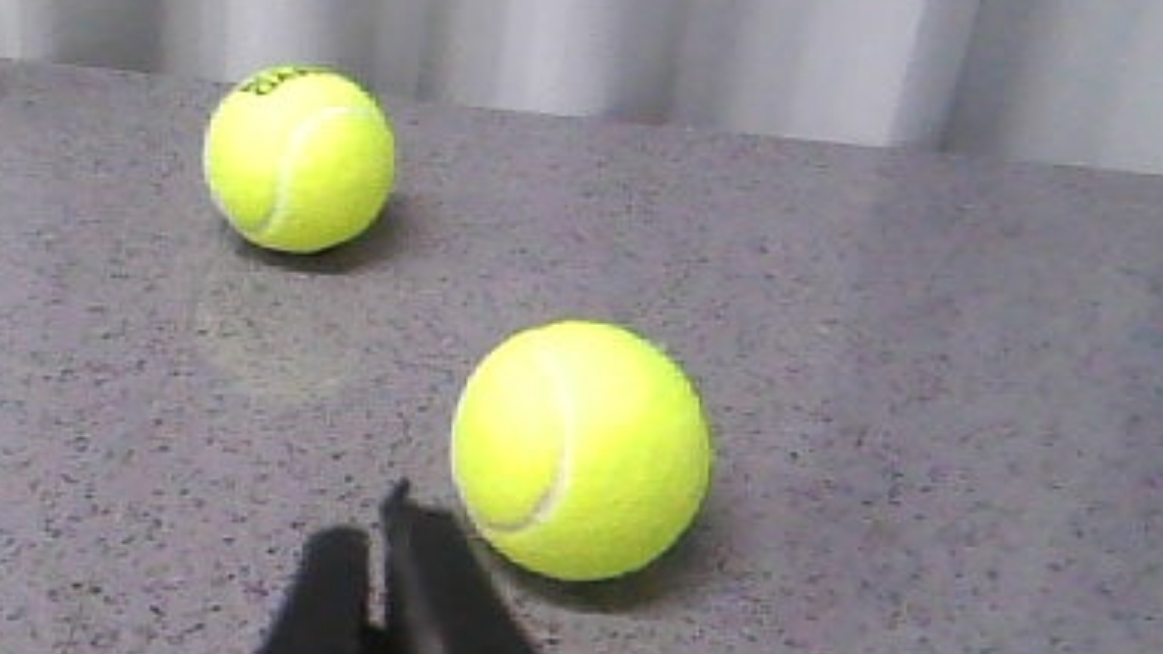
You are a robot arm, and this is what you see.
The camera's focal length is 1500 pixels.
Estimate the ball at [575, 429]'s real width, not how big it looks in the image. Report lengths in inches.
2.6in
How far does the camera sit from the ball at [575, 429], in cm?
37.0cm
